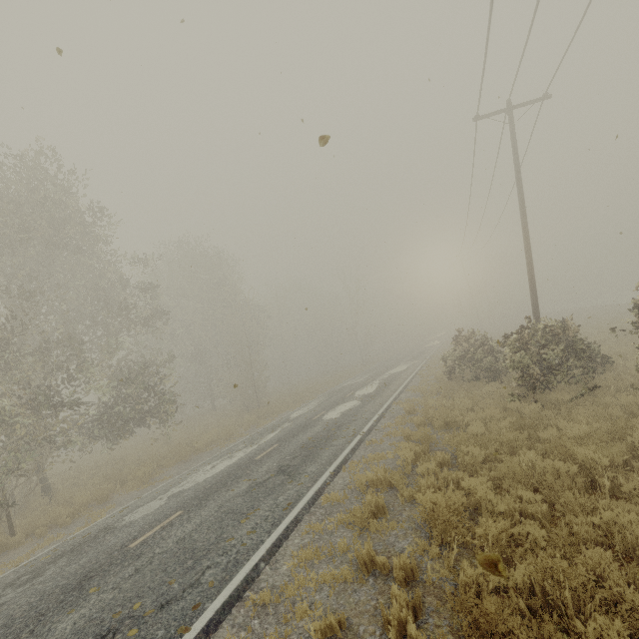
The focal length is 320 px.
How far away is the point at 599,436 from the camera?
6.94 m

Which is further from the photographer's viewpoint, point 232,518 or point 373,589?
point 232,518

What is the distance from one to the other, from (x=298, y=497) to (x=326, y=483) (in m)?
0.95

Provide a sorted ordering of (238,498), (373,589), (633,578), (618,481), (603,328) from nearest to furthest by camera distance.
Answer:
(633,578) < (373,589) < (618,481) < (238,498) < (603,328)

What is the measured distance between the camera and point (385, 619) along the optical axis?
156 inches

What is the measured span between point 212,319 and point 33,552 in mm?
23028

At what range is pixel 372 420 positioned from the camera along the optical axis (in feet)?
45.0

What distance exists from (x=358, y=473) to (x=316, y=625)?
4640 millimetres

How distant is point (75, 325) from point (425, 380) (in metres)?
20.0

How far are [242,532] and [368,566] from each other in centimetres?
318

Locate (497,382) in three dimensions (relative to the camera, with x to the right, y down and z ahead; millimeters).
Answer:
(7709, 2742, 13820)

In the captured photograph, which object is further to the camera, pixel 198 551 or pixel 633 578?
pixel 198 551

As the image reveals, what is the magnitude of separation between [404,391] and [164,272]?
85.5ft

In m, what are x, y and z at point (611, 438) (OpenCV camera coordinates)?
(6.40, 2.62, 7.00)

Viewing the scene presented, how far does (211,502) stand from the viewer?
29.2 feet

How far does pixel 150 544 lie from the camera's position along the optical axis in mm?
7328

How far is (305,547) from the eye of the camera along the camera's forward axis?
6.16 m

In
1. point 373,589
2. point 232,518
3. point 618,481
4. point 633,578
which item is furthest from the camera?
point 232,518

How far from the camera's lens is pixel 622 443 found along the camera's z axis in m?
6.40

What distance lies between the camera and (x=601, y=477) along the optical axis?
5.50 meters

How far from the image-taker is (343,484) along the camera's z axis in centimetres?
848

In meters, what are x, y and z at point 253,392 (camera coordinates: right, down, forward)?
(-5.59, 6.18, 26.92)

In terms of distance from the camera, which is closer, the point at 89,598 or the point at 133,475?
the point at 89,598
